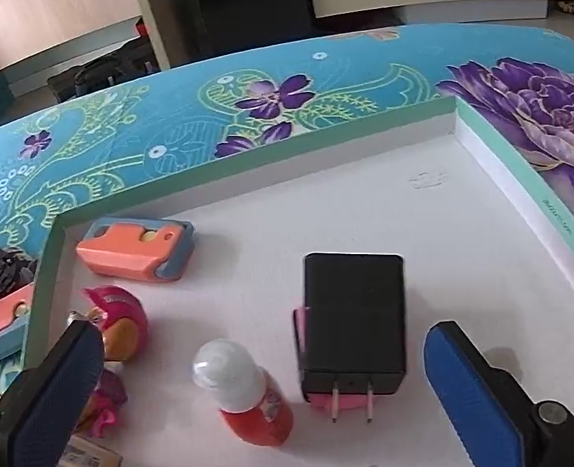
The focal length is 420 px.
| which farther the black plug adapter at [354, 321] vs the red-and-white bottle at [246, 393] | black plug adapter |
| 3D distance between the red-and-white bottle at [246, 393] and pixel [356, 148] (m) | 0.189 |
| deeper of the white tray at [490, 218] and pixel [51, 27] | pixel [51, 27] |
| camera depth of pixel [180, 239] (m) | 0.236 |
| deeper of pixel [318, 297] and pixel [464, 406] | pixel [318, 297] |
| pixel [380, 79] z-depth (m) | 0.334 |
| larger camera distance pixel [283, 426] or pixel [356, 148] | pixel [356, 148] |
